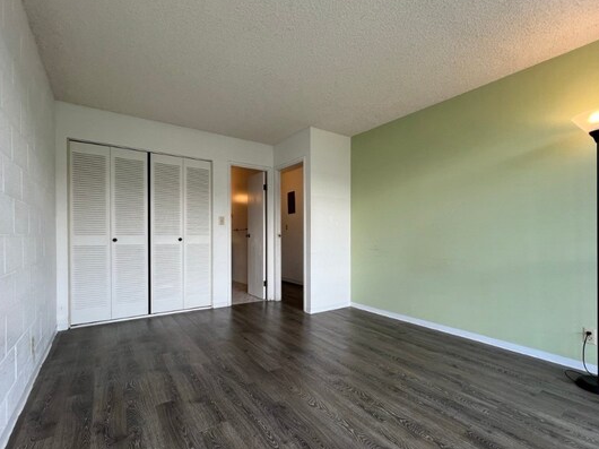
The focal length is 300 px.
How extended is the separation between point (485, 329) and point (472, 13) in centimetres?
261

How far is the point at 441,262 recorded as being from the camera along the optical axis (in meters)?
3.13

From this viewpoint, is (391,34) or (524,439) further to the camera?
(391,34)

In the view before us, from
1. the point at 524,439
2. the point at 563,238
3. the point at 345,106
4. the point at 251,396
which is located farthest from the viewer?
the point at 345,106

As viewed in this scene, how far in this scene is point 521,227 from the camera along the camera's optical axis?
2.52 meters

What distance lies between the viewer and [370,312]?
3908 millimetres

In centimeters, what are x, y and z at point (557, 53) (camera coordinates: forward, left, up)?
(233, -208, 137)

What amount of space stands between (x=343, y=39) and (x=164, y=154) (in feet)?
8.84

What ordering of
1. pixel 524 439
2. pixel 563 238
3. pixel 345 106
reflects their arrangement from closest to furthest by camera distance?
pixel 524 439, pixel 563 238, pixel 345 106

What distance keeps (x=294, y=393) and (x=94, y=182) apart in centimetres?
322

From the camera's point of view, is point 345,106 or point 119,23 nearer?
point 119,23

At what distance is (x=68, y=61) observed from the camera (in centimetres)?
263

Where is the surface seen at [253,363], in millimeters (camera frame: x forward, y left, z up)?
(2400, 364, -1141)

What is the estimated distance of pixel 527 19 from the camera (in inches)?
77.9

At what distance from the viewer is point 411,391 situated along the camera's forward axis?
1.91m

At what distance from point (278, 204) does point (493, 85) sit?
122 inches

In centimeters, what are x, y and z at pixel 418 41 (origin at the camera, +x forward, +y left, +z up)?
(225, -91, 137)

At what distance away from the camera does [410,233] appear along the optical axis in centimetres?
348

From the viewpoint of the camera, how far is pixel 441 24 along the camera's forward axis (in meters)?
2.06

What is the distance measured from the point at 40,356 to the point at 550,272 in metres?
4.15

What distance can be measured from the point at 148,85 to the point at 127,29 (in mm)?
796

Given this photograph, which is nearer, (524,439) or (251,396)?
(524,439)

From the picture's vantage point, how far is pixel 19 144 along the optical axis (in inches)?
76.7
